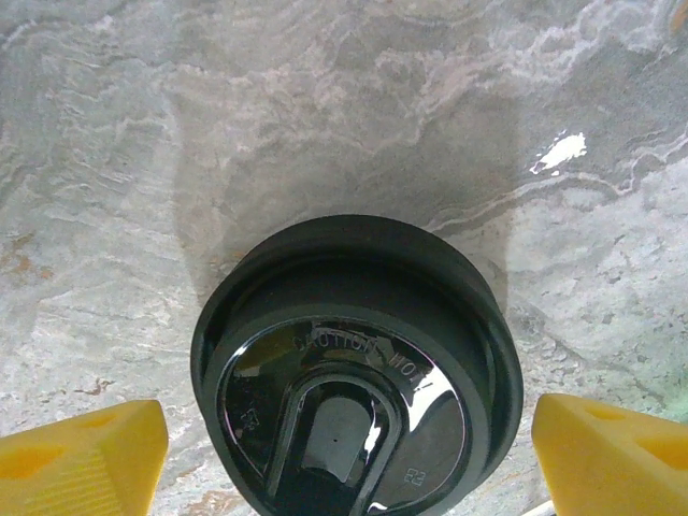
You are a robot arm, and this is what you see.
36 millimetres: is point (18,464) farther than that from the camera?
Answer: Yes.
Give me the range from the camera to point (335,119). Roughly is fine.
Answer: Roughly 104 millimetres.
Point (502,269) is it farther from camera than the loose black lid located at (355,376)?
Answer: Yes.
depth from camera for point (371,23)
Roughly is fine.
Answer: Roughly 95 millimetres.
